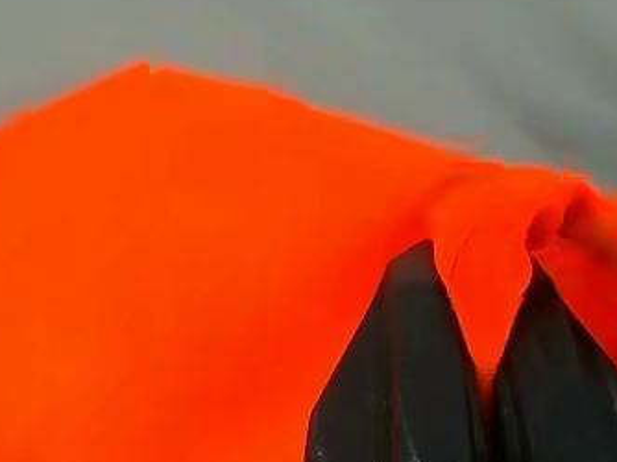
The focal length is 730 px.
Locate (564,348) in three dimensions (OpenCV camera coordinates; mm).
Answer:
(24, 11, 67)

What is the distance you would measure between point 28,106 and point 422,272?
0.579 feet

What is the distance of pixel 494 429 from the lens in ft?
0.214

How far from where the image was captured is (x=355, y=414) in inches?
2.57

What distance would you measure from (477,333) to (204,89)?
0.150 meters

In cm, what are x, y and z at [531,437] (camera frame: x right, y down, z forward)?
(1.9, 1.8, 6.1)

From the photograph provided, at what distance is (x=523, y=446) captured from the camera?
61 mm

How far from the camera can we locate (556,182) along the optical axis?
83mm

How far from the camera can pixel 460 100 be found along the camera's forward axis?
0.299 metres

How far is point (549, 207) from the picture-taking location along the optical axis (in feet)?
0.264

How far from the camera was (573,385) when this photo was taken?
64mm

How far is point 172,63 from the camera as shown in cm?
25.2

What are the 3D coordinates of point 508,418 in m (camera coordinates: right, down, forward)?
(0.018, 0.017, 0.063)

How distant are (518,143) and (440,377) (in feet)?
0.808

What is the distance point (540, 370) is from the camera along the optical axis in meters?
0.065
